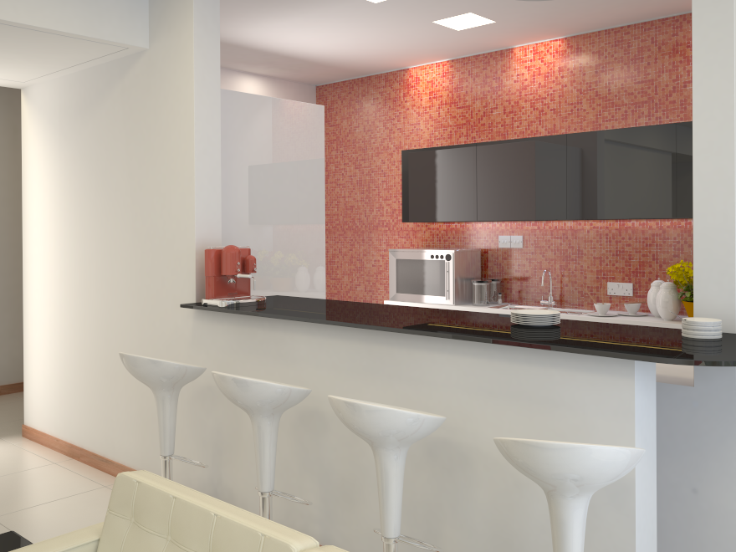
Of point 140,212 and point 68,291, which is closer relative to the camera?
point 140,212

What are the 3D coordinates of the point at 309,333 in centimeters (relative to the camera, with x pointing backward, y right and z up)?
(-365, -29, -28)

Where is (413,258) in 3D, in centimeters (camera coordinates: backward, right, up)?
(-655, 40, 15)

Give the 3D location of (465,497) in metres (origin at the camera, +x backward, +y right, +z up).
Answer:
(-3.09, 0.40, -0.90)

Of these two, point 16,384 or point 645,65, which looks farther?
point 16,384

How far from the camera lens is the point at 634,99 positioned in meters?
5.65

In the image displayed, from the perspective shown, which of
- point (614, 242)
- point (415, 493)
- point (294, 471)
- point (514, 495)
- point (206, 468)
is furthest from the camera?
point (614, 242)

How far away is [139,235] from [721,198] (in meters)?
3.31

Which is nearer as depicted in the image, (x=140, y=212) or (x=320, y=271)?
(x=140, y=212)

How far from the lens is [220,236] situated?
4.39m

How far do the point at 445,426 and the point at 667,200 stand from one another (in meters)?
2.94

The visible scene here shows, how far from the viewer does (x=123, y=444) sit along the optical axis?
4880 mm

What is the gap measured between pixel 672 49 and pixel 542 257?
1.88 m

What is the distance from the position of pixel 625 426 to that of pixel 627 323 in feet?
9.25

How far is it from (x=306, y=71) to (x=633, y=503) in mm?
5578

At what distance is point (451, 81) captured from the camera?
675 cm

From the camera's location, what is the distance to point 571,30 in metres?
5.82

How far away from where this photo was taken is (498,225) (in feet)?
21.3

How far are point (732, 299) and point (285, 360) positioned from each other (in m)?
2.05

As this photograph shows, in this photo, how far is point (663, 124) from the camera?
5180 millimetres

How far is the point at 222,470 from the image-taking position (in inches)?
164

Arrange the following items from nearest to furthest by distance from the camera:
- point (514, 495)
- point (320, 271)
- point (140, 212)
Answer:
point (514, 495) < point (140, 212) < point (320, 271)

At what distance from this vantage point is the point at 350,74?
739 cm
